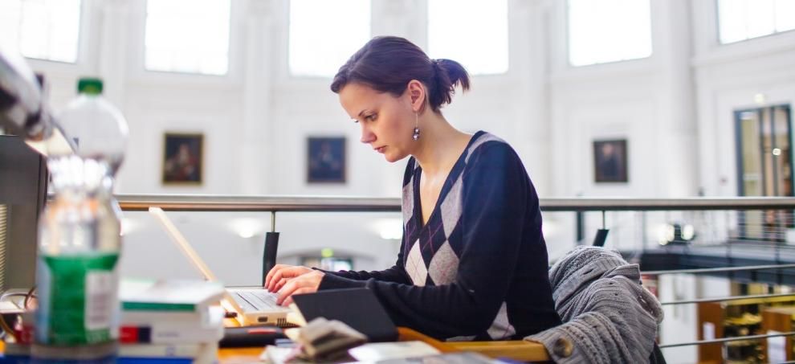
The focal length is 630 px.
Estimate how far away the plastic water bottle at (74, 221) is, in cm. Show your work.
Edge pixels: (90, 80), (74, 363)
True size ~ 31.0 cm
Size in pixels = sqrt((90 - 74)**2 + (363 - 80)**2) = 283 px
Depth = focal length * true size / size in pixels = 630 * 31.0 / 283 = 69.0 cm
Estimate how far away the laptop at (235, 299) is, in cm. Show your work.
Edge pixels: (148, 210), (290, 319)
True size ~ 36.5 cm
Size in pixels = sqrt((290 - 148)**2 + (319 - 210)**2) = 179 px
Depth = focal length * true size / size in pixels = 630 * 36.5 / 179 = 128.5 cm
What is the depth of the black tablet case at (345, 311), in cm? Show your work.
Edge pixels: (292, 296), (397, 329)
True size ~ 18.0 cm
Size in pixels = sqrt((397 - 292)**2 + (329 - 296)**2) = 110 px
Depth = focal length * true size / size in pixels = 630 * 18.0 / 110 = 103.1 cm
